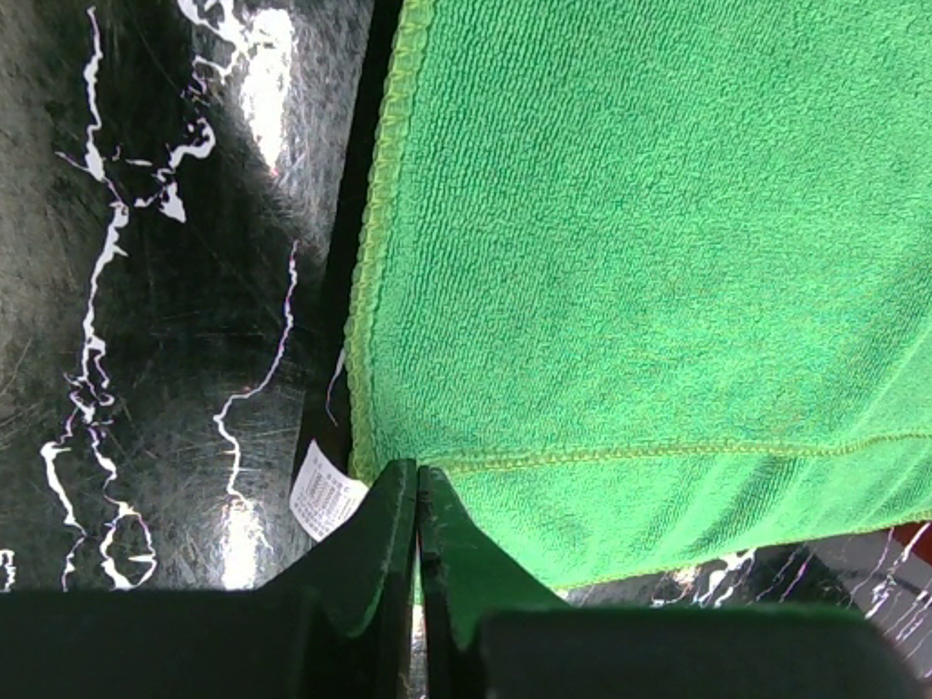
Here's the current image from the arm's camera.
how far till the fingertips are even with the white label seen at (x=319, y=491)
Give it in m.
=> 0.007 meters.
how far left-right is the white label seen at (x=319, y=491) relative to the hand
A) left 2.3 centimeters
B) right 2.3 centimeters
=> A
